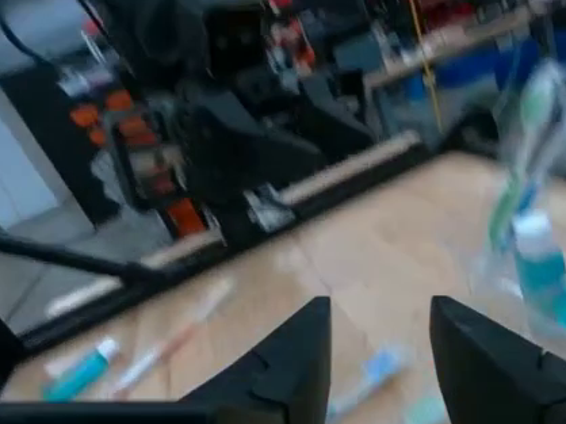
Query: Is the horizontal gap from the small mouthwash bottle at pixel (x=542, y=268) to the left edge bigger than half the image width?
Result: yes
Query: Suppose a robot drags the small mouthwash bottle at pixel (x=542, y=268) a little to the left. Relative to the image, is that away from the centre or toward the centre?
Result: toward the centre
